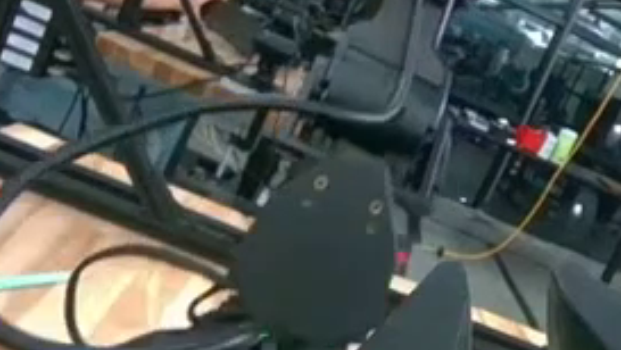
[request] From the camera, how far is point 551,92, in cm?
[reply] It's about 432.3 centimetres away.
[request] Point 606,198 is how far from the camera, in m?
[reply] 4.337 metres from the camera.
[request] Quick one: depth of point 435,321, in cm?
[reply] It's roughly 8.2 centimetres from the lens.
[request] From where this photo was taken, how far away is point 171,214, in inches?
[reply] Looks like 31.7 inches.
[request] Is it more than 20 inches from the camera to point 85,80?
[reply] Yes
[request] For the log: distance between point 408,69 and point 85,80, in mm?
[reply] About 472 millimetres apart.
